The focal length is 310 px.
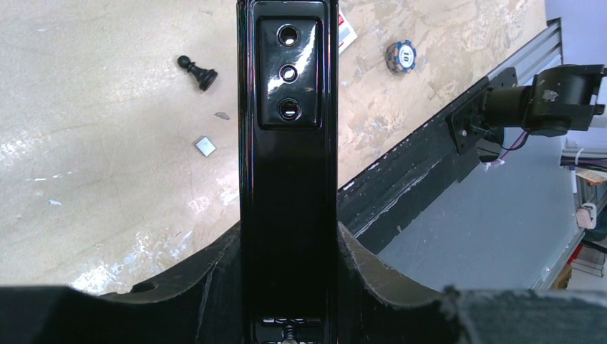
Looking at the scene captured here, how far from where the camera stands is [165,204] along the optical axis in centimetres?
27.3

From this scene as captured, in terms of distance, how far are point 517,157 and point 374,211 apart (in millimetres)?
382

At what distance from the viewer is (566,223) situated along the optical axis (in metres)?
0.773

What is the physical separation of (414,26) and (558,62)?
17.86 inches

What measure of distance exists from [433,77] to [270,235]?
418 mm

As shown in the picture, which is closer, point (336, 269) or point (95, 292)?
point (336, 269)

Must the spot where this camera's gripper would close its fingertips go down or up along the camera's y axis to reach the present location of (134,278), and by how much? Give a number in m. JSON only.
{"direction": "down", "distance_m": 0.066}

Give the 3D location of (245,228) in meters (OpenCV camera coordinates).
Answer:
(-0.022, 0.019, 0.109)

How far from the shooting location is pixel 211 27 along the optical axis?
0.273m

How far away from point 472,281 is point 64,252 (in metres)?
0.598

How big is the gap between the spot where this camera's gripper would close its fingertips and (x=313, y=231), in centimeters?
4.0

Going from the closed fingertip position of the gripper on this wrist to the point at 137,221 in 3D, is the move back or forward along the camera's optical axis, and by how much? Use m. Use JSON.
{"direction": "forward", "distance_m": 0.114}

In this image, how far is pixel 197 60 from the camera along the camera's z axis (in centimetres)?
27.0

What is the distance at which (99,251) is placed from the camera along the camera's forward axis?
0.250 meters

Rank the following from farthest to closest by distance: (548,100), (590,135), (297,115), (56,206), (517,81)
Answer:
(590,135) > (517,81) > (548,100) > (56,206) > (297,115)

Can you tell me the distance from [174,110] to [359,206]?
0.241 meters

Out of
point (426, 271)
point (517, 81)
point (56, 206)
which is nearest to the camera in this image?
point (56, 206)

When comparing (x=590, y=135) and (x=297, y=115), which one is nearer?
(x=297, y=115)

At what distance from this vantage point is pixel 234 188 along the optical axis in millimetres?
304

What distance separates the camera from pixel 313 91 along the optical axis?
0.341 ft

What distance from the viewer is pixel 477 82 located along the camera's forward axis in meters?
0.502

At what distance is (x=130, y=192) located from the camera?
25.6cm

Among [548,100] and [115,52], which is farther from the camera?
[548,100]

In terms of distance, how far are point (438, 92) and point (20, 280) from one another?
506 millimetres

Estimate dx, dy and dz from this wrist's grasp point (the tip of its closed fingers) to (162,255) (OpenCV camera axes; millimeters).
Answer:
(-124, 49, 128)

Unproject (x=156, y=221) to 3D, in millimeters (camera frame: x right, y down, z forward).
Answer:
(-134, 41, 270)

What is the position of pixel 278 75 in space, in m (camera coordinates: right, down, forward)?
(-0.010, -0.033, 0.102)
